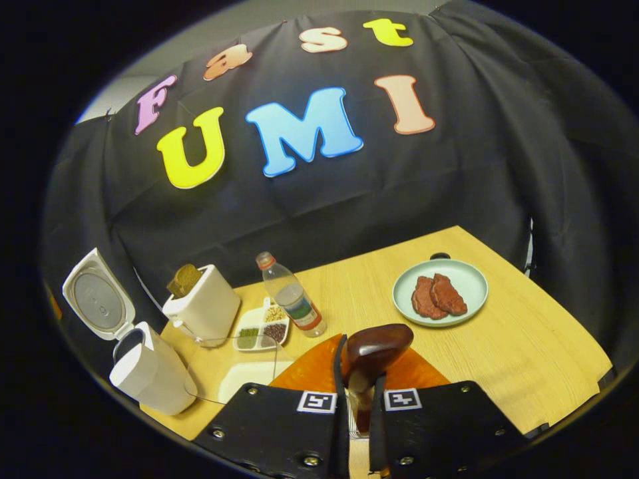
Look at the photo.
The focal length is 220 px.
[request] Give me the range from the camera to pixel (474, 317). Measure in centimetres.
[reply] 28.9 cm
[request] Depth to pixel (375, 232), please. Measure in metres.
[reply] 0.712 m
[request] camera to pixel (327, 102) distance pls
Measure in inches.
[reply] 22.8 in
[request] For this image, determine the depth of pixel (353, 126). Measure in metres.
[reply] 0.601 m
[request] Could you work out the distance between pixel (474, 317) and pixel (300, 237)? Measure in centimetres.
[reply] 59.0 cm
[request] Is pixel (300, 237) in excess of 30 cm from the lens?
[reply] yes
